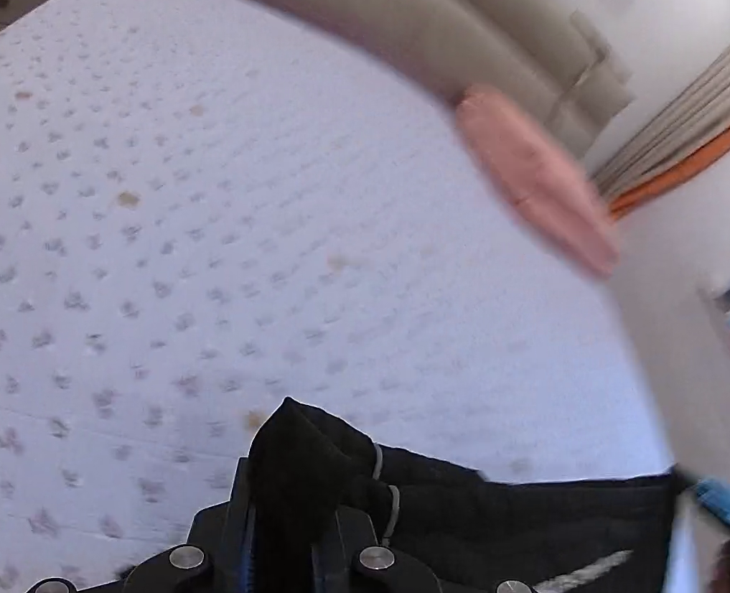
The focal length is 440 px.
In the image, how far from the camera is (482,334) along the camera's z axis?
656 millimetres

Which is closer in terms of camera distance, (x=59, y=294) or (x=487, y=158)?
(x=59, y=294)

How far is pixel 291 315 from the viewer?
422 mm

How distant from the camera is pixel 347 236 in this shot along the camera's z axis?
56.9 centimetres

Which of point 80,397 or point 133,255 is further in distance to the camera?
point 133,255

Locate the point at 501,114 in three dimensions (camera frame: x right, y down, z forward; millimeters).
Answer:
(461, -598, 1326)

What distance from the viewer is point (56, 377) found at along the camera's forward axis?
24.4 cm

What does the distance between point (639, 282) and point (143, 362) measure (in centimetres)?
236.5

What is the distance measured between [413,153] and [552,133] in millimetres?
1157

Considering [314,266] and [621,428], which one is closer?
[314,266]

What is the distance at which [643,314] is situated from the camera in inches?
76.79

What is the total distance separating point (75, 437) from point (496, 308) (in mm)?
664

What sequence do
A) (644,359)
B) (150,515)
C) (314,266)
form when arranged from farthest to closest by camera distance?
(644,359) > (314,266) > (150,515)

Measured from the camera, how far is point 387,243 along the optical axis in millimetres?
627

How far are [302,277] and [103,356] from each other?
23.3 cm

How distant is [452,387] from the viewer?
527 mm

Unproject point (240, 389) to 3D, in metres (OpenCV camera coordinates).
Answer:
(-0.098, 0.074, 0.338)

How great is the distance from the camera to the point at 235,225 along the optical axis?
0.448m

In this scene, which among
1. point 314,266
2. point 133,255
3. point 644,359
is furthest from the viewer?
point 644,359

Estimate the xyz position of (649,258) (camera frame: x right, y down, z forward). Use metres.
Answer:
(1.515, -0.244, 1.988)

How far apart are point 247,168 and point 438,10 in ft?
3.769

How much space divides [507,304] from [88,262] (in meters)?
0.684

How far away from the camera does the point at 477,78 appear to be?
146.4 cm
